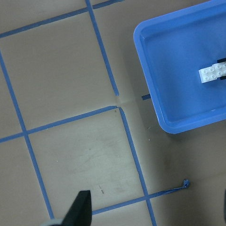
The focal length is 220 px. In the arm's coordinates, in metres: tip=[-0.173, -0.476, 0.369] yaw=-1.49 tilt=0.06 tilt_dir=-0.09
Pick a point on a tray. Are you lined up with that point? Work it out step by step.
Tray: at (202, 122)
Going straight down, the gripper lands at: (145, 129)
Gap right in the image ≈ 0.132 m
Gap up in the image ≈ 0.019 m
Image right, in the arm's axes = (cos(yaw), sin(yaw)) = (cos(-1.49), sin(-1.49)) = (0.081, -0.997)
Image up, in the arm's axes = (-sin(yaw), cos(yaw)) = (0.997, 0.081)
Move = gap right × image right + gap up × image up = 0.132 × (0.081, -0.997) + 0.019 × (0.997, 0.081) = (0.030, -0.130) m
Target = tip + move = (-0.173, -0.476) + (0.030, -0.130) = (-0.143, -0.606) m
Distance to move = √(0.030² + (-0.130)²) = 0.133 m
Lined up (within 0.02 m)? 0.133 ≥ 0.02, so no
